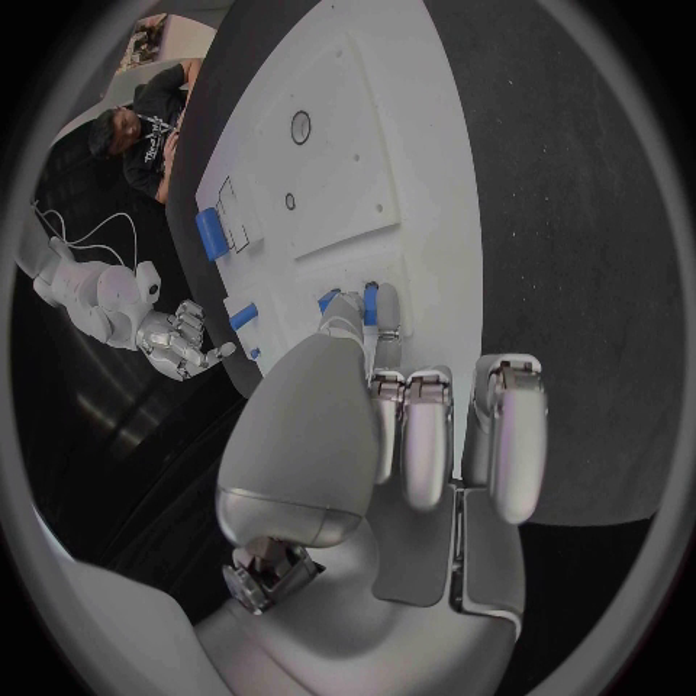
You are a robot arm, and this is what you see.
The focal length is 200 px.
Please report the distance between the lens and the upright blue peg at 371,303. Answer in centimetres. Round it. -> About 13 cm from the camera.
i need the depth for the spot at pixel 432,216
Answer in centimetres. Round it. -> Close to 10 cm.
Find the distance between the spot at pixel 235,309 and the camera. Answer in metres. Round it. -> 0.29 m, roughly.
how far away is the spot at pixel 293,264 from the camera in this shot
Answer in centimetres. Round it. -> Estimated at 19 cm.
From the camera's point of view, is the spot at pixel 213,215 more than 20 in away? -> no
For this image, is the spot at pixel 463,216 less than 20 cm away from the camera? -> yes
